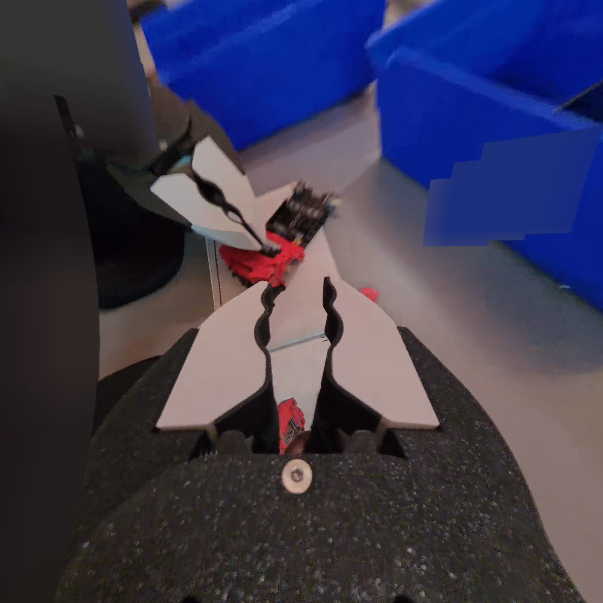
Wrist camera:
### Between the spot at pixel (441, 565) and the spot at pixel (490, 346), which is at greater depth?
spot at pixel (490, 346)

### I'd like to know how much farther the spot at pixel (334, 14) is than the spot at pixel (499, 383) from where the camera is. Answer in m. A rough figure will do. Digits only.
0.08

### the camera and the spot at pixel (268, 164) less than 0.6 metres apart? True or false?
True.

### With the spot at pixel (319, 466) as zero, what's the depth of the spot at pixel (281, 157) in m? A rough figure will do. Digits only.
0.28

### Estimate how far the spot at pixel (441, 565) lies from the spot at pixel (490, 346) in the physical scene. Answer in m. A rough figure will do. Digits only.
0.19

